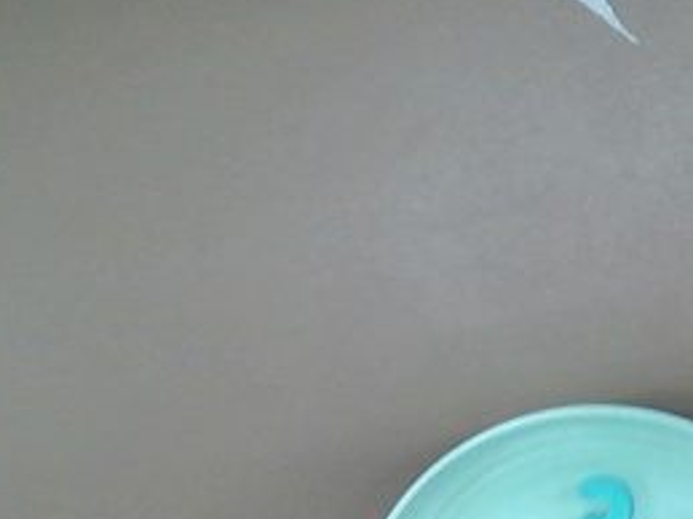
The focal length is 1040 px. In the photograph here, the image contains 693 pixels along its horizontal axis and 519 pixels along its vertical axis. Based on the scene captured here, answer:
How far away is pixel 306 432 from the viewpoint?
42.7 centimetres

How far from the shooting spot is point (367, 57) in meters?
0.422

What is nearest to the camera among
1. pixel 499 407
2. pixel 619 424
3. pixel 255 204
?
pixel 619 424

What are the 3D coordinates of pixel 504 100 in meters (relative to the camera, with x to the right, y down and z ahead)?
(0.061, -0.061, 0.408)

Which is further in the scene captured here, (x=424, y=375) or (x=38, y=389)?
(x=38, y=389)

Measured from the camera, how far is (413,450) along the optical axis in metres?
0.415

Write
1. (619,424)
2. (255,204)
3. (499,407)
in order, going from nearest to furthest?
(619,424)
(499,407)
(255,204)

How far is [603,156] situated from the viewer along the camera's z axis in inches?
15.65

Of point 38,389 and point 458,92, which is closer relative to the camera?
point 458,92

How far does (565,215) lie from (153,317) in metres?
0.173

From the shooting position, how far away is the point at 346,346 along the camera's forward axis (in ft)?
1.389

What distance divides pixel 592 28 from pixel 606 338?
0.118m

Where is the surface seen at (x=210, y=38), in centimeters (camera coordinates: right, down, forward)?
(-5.1, -8.5, 43.9)

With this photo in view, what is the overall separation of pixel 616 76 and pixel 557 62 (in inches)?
0.91

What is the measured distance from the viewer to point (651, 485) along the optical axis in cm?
38.2

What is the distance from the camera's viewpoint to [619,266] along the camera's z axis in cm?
39.5

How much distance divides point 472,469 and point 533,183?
113 millimetres

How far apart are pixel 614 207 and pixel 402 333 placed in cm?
9.7

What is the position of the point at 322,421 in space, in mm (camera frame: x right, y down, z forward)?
(-9, 66, 425)

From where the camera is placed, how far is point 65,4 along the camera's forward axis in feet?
1.493

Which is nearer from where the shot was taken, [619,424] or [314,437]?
[619,424]

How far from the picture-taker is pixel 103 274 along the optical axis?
0.450 metres

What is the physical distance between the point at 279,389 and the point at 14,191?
5.32 inches
